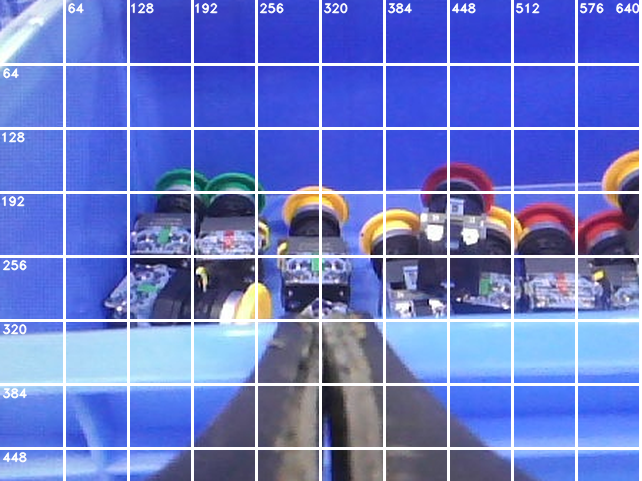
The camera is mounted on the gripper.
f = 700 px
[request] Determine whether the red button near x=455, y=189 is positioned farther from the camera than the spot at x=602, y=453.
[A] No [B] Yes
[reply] [B]
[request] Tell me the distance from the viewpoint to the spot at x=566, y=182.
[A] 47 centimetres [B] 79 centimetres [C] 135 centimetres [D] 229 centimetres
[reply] [A]
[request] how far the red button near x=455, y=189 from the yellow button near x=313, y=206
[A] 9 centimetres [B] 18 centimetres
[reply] [A]
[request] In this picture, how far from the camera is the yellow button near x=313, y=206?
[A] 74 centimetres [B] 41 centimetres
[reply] [B]
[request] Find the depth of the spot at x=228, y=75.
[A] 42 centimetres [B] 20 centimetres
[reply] [A]
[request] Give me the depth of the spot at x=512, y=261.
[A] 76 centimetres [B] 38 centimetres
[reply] [B]
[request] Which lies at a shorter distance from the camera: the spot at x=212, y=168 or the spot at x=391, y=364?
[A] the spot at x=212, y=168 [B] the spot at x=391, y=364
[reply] [B]
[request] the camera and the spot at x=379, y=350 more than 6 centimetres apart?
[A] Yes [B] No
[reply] [A]
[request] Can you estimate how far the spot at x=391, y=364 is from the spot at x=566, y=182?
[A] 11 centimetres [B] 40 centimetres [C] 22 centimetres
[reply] [B]
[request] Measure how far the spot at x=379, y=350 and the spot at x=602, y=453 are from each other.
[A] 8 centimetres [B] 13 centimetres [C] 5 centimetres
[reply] [A]
